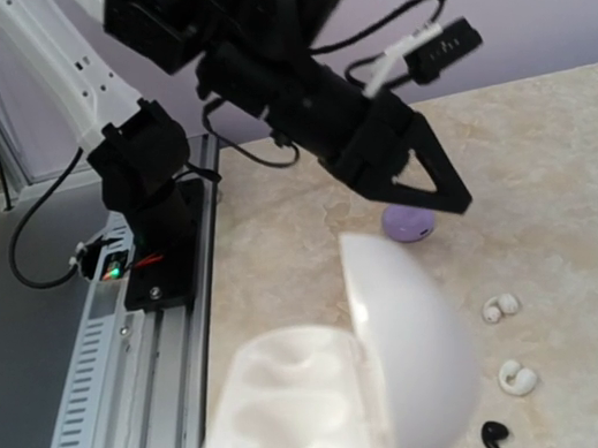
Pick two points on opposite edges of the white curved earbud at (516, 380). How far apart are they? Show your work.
Real span ≈ 2.1 cm
Edges: (509, 394), (523, 367)
Apparent span = √((523 − 509)² + (394 − 367)²) = 30 px
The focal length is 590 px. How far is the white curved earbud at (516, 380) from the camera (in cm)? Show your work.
Depth = focal length × real span / apparent span = 590 × 2.1 / 30 = 41.3 cm
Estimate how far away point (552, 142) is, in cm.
60.8
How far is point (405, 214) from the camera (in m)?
0.540
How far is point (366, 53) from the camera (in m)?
0.748
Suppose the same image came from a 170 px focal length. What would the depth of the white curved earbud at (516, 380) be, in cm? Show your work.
Depth = focal length × real span / apparent span = 170 × 2.1 / 30 = 11.9 cm
